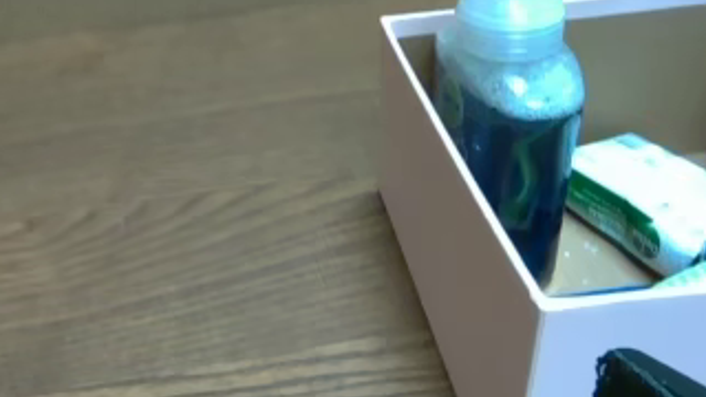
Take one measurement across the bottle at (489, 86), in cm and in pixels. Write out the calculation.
Physical size ≈ 5.8 cm
Endpoints: (435, 86), (583, 86)
Apparent size = 583 - 435 = 148 px
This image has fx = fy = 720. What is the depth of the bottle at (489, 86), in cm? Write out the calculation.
Depth = focal length · physical size / apparent size = 720 · 5.8 / 148 = 28.2 cm
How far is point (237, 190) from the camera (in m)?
0.404
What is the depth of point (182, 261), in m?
0.361
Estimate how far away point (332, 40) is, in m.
0.553
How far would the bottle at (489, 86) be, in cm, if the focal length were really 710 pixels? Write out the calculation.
Depth = focal length · physical size / apparent size = 710 · 5.8 / 148 = 27.8 cm
